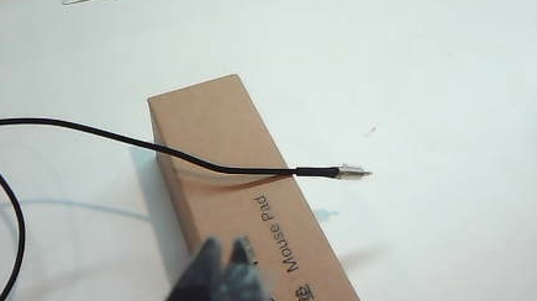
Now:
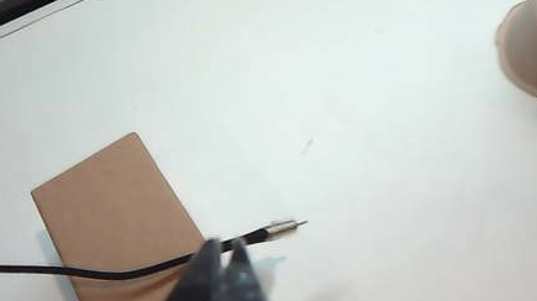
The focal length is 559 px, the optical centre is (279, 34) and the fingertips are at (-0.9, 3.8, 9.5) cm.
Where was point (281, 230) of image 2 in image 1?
[351, 172]
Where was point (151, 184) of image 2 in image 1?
[246, 113]
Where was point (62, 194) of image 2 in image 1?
[173, 105]
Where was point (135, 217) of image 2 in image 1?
[231, 133]
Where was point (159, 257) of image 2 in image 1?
[249, 165]
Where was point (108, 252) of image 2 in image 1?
[206, 152]
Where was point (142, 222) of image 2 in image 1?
[237, 138]
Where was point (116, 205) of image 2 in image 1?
[217, 121]
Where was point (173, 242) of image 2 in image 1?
[261, 158]
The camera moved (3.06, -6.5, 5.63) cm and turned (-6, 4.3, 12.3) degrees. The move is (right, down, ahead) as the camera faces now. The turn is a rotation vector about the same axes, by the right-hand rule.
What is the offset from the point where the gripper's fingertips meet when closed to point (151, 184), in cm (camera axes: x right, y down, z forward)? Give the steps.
In image 1: (246, 113)
Lens distortion: small
Corrected for the turn = (246, 113) rotated by (6, -4.3, -12.3) degrees = (216, 64)
Parallax in y = 64 - 184 = -120 px
Pixels from centre = 64 - 34 = 30 px
Depth = (focal length * move down - pixels from centre * move ahead) / parallax = (559 * (-6.5) - 30 * 5.63) / (-120) = (-3633.5 - 168.9) / (-120) = -3802.4 / (-120) = 31.7 cm
Right of the camera = (x - centre x) * depth / focal length = (151 - 279) * 31.7 / 559 = -7.3 cm
Down from the camera = (y - centre y) * depth / focal length = (184 - 34) * 31.7 / 559 = 8.5 cm
Offset = (right, down, depth) - fingertips = (-7.3, 8.5, 31.7) - (-0.9, 3.8, 9.5) = (-6.4, 4.7, 22.2) cm
Would the fingertips close on that exact spot? no
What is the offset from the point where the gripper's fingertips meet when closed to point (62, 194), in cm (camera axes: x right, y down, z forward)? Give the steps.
In image 1: (173, 105)
Lens distortion: small
Corrected for the turn = (173, 105) rotated by (6, -4.3, -12.3) degrees = (142, 73)
Parallax in y = 73 - 194 = -121 px
Pixels from centre = 73 - 34 = 39 px
Depth = (focal length * move down - pixels from centre * move ahead) / parallax = (559 * (-6.5) - 39 * 5.63) / (-121) = (-3633.5 - 219.57) / (-121) = -3853.07 / (-121) = 31.8 cm
Right of the camera = (x - centre x) * depth / focal length = (62 - 279) * 31.8 / 559 = -12.3 cm
Down from the camera = (y - centre y) * depth / focal length = (194 - 34) * 31.8 / 559 = 9.1 cm
Offset = (right, down, depth) - fingertips = (-12.3, 9.1, 31.8) - (-0.9, 3.8, 9.5) = (-11.4, 5.3, 22.3) cm
Would the fingertips close on that exact spot? no
